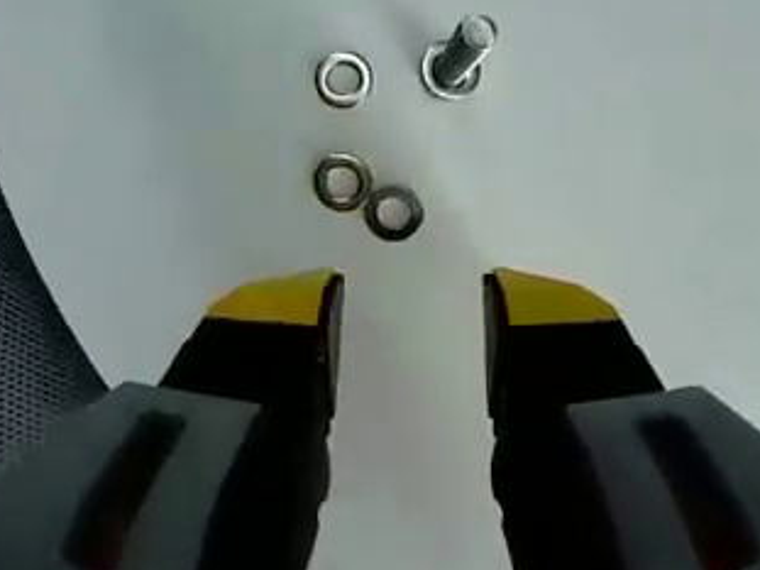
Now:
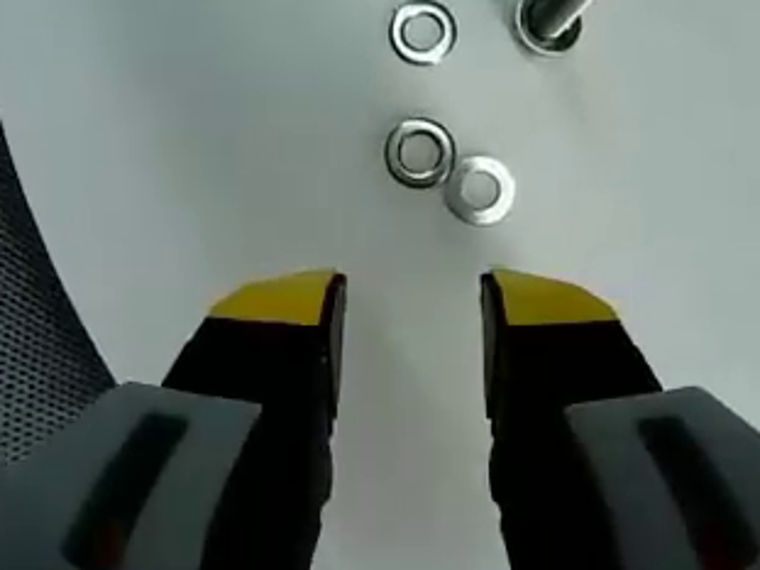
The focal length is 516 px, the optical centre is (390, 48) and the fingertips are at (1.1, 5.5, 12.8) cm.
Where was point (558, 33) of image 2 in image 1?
[459, 80]
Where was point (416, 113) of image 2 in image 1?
[339, 149]
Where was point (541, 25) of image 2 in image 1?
[443, 75]
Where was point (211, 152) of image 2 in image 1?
[168, 180]
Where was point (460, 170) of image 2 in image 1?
[377, 196]
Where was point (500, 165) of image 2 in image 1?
[412, 192]
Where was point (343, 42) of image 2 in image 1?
[275, 89]
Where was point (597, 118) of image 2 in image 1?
[500, 151]
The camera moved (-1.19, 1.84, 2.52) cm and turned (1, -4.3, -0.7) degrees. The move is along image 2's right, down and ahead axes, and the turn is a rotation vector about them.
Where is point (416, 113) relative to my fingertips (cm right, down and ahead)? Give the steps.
In image 1: (339, 149)
Lens distortion: small
Without the rotation = (339, 149) rotated by (-1, 4.3, 0.7) degrees = (376, 157)
Shift in y = 157 − 113 = 44 px
Pixels from centre = 157 − 48 = 109 px
Depth = (focal length × move down − pixels from centre × move ahead) ÷ shift = (516 × 1.84 − 109 × 2.52) ÷ 44 = (949.44 − 274.68) ÷ 44 = 674.76 ÷ 44 = 15.3 cm
Right of the camera = (x − centre x) × depth ÷ focal length = (416 − 390) × 15.3 ÷ 516 = 0.8 cm
Down from the camera = (y − centre y) × depth ÷ focal length = (113 − 48) × 15.3 ÷ 516 = 1.9 cm
Offset = (right, down, depth) − fingertips = (0.8, 1.9, 15.3) − (1.1, 5.5, 12.8) = (-0.3, -3.6, 2.5) cm
If I closed now, would that point be between the fingertips? no
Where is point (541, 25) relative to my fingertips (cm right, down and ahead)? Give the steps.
In image 1: (443, 75)
Lens distortion: small
Without the rotation = (443, 75) rotated by (-1, 4.3, 0.7) degrees = (482, 85)
Shift in y = 85 − 25 = 60 px
Pixels from centre = 85 − 48 = 37 px
Depth = (focal length × move down − pixels from centre × move ahead) ÷ shift = (516 × 1.84 − 37 × 2.52) ÷ 60 = (949.44 − 93.24) ÷ 60 = 856.2 ÷ 60 = 14.3 cm
Right of the camera = (x − centre x) × depth ÷ focal length = (541 − 390) × 14.3 ÷ 516 = 4.2 cm
Down from the camera = (y − centre y) × depth ÷ focal length = (25 − 48) × 14.3 ÷ 516 = -0.6 cm
Offset = (right, down, depth) − fingertips = (4.2, -0.6, 14.3) − (1.1, 5.5, 12.8) = (3.1, -6.1, 1.5) cm
If I closed now, would that point be between the fingertips? no
